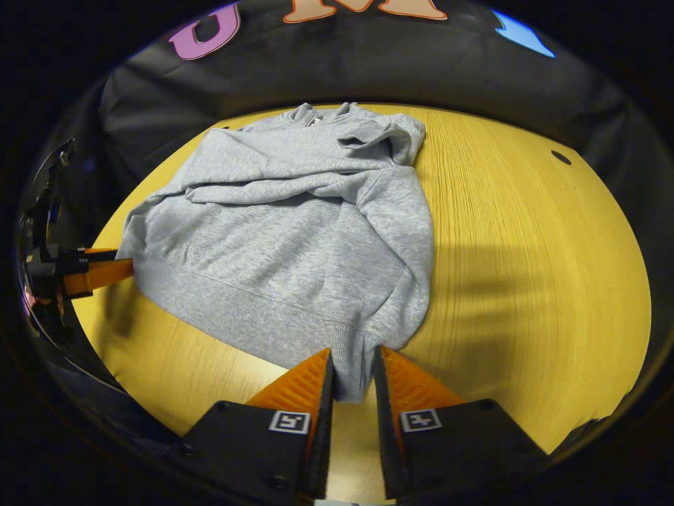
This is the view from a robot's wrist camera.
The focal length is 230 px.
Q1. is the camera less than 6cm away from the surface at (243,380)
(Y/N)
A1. N

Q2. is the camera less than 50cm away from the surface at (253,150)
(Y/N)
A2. Y

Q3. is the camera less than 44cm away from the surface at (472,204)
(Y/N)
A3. Y

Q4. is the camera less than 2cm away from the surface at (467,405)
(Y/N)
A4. N

